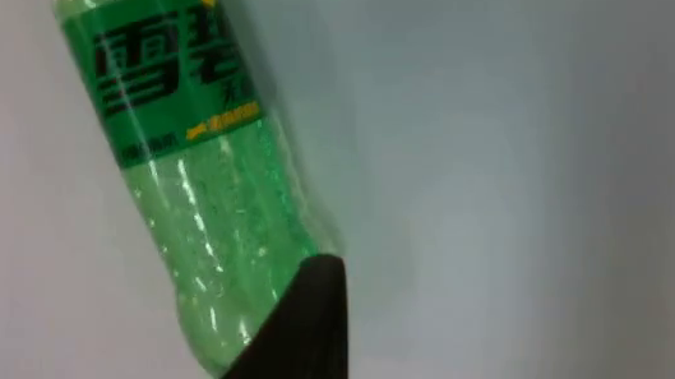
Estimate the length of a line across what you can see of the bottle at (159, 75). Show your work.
Real size ≈ 5.9 cm
Edge pixels: (93, 102), (236, 45)
Size in pixels = √((236 − 93)² + (102 − 45)²) = 154 px
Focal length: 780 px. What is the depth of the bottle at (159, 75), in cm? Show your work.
Depth = focal length × real size ÷ size in pixels = 780 × 5.9 ÷ 154 = 29.9 cm
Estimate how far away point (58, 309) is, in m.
0.375
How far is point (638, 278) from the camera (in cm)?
32.9
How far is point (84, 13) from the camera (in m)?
0.296
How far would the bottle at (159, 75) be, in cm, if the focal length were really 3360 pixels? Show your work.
Depth = focal length × real size ÷ size in pixels = 3360 × 5.9 ÷ 154 = 128.7 cm
